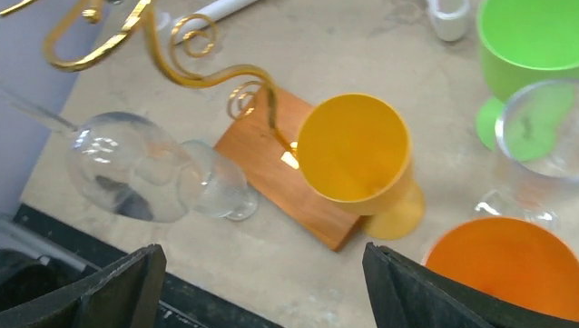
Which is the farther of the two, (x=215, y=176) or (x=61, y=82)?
(x=61, y=82)

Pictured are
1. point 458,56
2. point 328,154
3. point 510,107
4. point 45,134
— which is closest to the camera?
point 510,107

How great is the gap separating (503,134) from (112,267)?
7.55 inches

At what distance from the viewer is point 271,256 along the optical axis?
451mm

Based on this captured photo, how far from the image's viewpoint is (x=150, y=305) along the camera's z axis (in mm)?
130

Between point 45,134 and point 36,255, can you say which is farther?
point 45,134

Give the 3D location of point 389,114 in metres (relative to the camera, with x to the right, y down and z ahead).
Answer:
(0.071, -0.035, 0.287)

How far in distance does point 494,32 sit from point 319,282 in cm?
28.0

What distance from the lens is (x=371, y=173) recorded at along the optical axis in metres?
0.370

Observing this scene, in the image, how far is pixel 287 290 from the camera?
0.431 m

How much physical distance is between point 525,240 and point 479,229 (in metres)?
0.025

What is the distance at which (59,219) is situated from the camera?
1.998 feet

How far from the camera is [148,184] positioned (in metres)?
0.260

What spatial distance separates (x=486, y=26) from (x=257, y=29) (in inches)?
14.38

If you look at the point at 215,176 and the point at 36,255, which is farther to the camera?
the point at 36,255

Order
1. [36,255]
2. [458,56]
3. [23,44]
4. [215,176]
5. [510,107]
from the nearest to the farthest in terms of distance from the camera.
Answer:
[510,107], [215,176], [458,56], [36,255], [23,44]

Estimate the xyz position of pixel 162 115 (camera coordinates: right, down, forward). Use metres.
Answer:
(-0.194, -0.073, 0.597)

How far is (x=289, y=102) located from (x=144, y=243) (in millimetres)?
274

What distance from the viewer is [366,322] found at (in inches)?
15.34

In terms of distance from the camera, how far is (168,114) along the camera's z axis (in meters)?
0.593

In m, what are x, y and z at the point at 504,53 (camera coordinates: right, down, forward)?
(0.170, -0.088, 0.322)

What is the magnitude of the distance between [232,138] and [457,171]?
0.265m

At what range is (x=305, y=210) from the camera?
432 mm
